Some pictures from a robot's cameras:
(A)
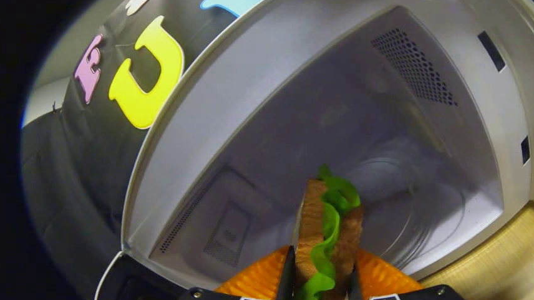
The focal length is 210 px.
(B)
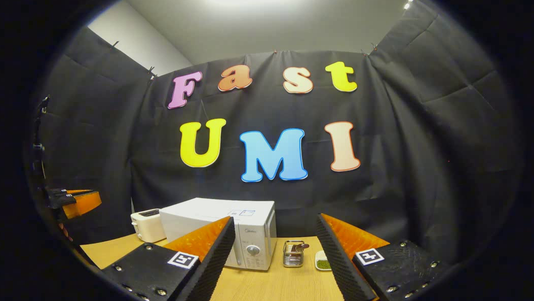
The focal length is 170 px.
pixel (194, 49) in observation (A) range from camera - 41.7 cm.
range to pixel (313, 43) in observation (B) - 187.5 cm.
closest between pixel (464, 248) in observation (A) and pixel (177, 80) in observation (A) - Pixel (464, 248) in observation (A).
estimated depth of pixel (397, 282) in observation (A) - 5.9 cm.
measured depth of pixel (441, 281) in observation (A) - 8.8 cm.
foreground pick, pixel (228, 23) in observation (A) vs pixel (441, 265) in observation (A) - Pixel (441, 265) in observation (A).
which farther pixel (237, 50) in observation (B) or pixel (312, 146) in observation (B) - Pixel (237, 50) in observation (B).
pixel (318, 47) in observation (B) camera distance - 194.9 cm.
